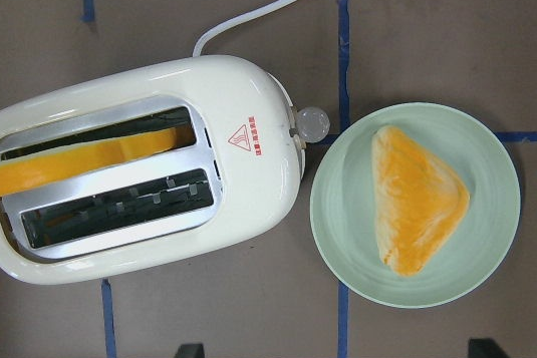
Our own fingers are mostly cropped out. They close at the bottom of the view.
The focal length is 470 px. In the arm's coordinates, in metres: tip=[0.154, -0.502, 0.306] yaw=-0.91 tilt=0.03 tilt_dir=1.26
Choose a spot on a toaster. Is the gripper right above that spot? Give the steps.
Toaster: at (247, 216)
Spot straight below the gripper: (317, 220)
Offset right in the image: about -0.048 m
Offset up in the image: about 0.026 m
Image right, in the arm's axes = (cos(yaw), sin(yaw)) = (cos(-0.91), sin(-0.91)) = (0.614, -0.790)
Image up, in the arm's axes = (-sin(yaw), cos(yaw)) = (0.790, 0.614)
Move = offset right * image right + offset up * image up = -0.048 * (0.614, -0.790) + 0.026 * (0.790, 0.614) = (-0.009, 0.054) m
New position = tip + move = (0.154, -0.502) + (-0.009, 0.054) = (0.145, -0.448) m
Length of the move = sqrt((-0.009)^2 + 0.054^2) = 0.055 m
Lined up (within 0.02 m)? 0.055 >= 0.02, so no
